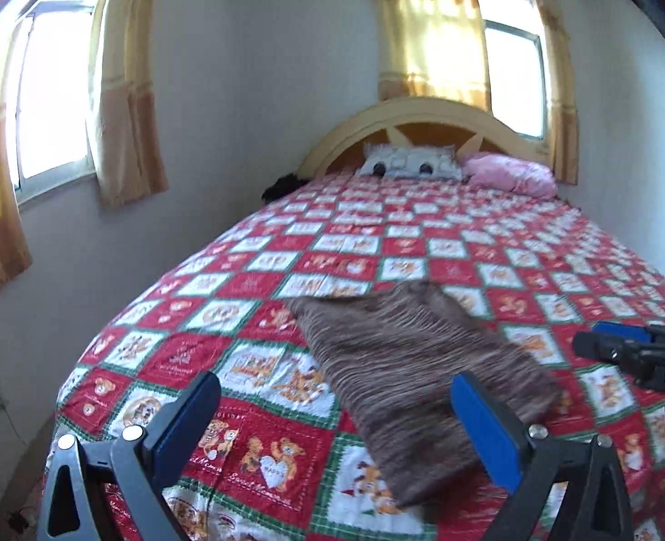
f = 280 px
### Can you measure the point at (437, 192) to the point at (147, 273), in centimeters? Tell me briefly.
Somewhere around 141cm.

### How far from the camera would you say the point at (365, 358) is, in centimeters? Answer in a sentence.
I'd say 24cm.

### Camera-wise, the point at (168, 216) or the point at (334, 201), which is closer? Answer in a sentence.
The point at (334, 201) sits closer.

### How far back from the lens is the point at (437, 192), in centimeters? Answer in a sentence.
The point at (437, 192) sits about 113cm away.

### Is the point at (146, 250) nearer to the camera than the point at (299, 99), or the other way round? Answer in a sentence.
The point at (146, 250) is nearer the lens.

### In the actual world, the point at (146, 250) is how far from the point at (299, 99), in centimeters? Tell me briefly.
approx 143cm

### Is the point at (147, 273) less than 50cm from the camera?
no

